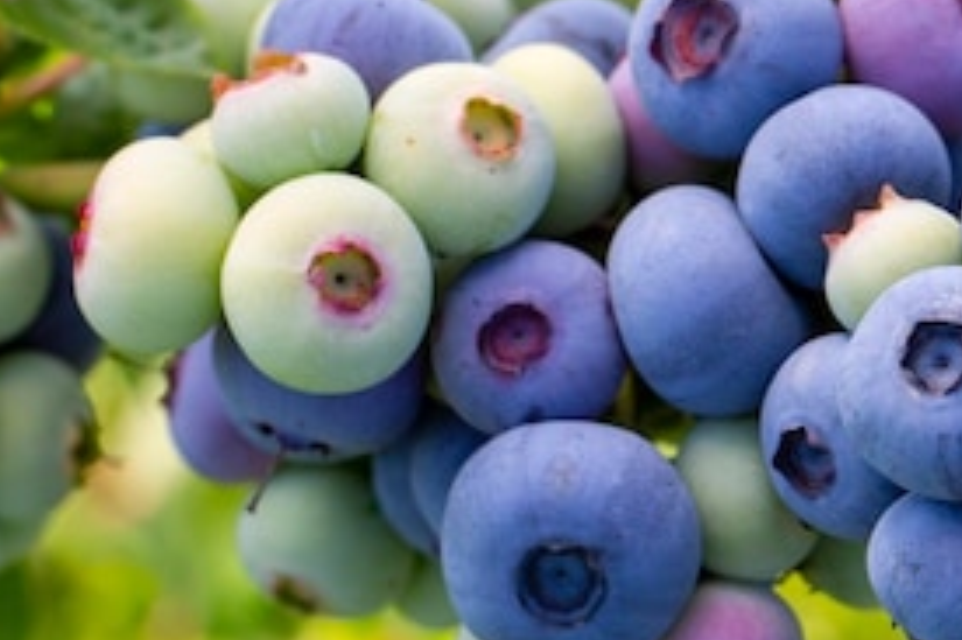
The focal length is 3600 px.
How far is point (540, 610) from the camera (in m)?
0.223
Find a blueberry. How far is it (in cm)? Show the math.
Location: (571, 547)
Edge pixels: (453, 494), (687, 596)
Span in pixels = sqrt((687 - 453)^2 + (596 - 494)^2) = 255 px
Actual span: about 1.6 cm
Depth = focal length * actual span / span in pixels = 3600 * 1.6 / 255 = 22.6 cm
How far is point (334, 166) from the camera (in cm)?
22.7
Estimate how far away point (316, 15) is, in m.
0.235
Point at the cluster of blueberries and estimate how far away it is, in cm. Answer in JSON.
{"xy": [767, 299], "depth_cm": 22.4}
